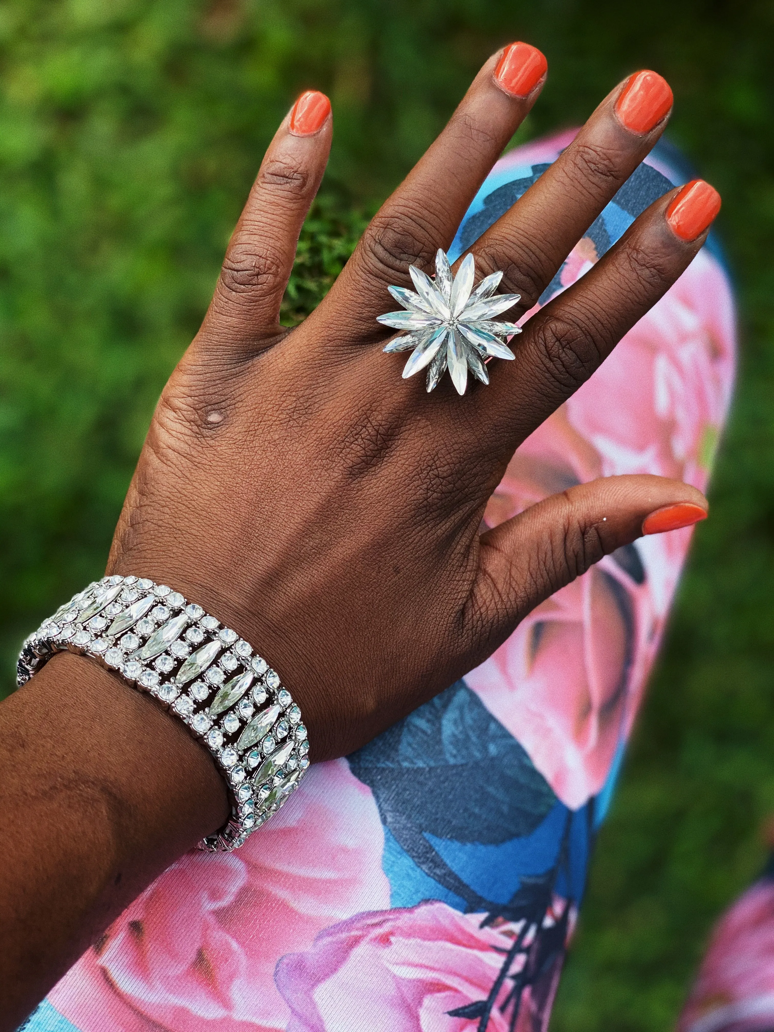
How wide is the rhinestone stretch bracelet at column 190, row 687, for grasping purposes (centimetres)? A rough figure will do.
roughly 2 centimetres
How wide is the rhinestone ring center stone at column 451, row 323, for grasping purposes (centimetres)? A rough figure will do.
roughly 3 centimetres
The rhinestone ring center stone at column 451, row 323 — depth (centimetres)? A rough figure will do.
roughly 33 centimetres
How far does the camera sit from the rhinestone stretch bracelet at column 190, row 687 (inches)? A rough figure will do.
roughly 12 inches
